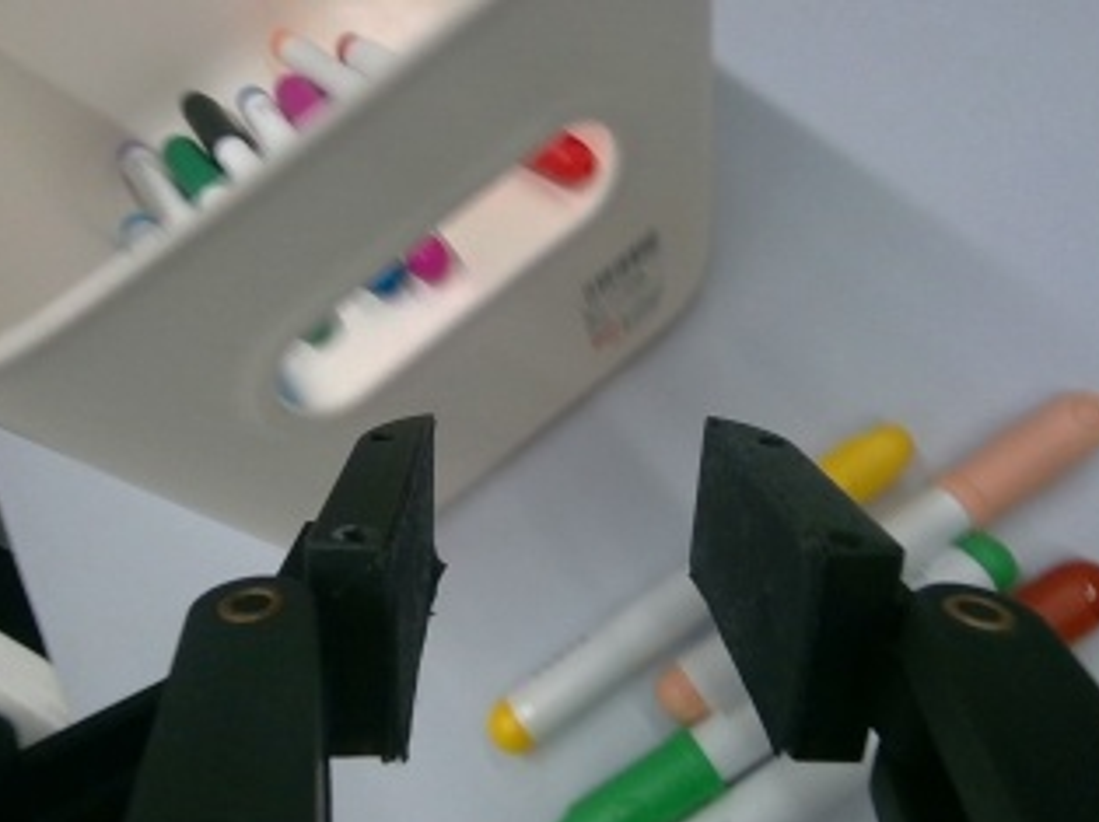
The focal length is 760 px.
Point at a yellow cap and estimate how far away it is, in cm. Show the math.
Location: (866, 463)
Opposite edges: (852, 437), (894, 479)
Apparent size = √((894 - 852)² + (479 - 437)²) = 59 px
True size ≈ 1.5 cm
Distance = focal length · true size / apparent size = 760 · 1.5 / 59 = 19.3 cm
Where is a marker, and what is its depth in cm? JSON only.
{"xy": [666, 613], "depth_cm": 19.9}
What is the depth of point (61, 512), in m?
0.28
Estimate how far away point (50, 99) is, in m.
0.31
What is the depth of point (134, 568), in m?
0.27
